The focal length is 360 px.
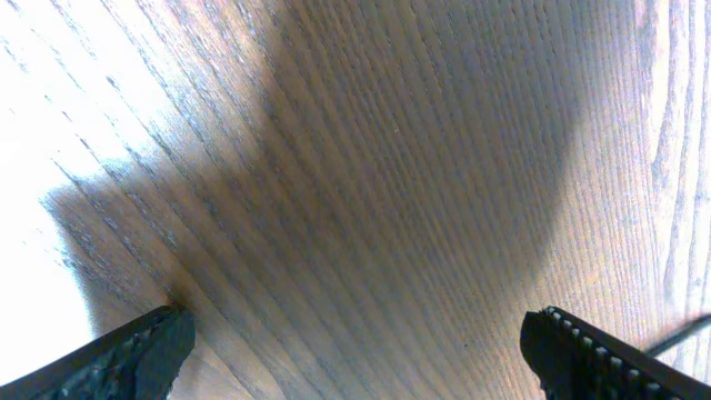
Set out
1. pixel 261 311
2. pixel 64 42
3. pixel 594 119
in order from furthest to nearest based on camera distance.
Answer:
1. pixel 594 119
2. pixel 261 311
3. pixel 64 42

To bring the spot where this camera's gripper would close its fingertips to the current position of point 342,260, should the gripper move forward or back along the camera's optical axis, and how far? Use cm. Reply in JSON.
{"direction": "forward", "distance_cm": 1.8}

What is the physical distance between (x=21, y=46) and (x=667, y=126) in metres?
0.218

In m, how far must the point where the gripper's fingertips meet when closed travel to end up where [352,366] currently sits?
0.042

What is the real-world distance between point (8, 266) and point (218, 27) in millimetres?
71

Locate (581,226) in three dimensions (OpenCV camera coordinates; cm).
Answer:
(9.6, 1.1, 15.4)

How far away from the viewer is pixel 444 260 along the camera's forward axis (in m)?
0.130

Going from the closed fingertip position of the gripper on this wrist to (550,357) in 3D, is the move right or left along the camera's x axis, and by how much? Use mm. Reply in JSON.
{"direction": "right", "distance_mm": 48}

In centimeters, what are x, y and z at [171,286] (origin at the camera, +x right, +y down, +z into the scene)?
(-4.9, 2.3, 9.5)

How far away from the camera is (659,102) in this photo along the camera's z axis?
149 millimetres

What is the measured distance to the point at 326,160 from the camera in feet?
0.330

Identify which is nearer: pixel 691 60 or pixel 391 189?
pixel 391 189

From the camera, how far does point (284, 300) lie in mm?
110

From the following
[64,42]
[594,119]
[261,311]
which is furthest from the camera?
[594,119]

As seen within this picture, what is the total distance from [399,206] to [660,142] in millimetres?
131

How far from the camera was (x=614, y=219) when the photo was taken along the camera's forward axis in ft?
0.533

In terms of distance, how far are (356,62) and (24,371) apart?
0.113 meters

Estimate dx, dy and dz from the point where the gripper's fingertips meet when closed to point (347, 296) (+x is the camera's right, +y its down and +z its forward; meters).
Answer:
(-0.003, -0.003, 0.023)

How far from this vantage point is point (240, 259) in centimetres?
10.0

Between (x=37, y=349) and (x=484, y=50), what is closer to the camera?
(x=37, y=349)

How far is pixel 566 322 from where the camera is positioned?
0.270ft

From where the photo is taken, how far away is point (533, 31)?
114mm

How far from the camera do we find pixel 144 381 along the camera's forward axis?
0.080m

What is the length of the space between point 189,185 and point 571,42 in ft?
0.423

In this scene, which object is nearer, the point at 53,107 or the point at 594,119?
the point at 53,107

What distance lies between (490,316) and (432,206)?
62 millimetres

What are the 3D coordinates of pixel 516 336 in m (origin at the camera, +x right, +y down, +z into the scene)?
(0.071, 0.061, 0.161)
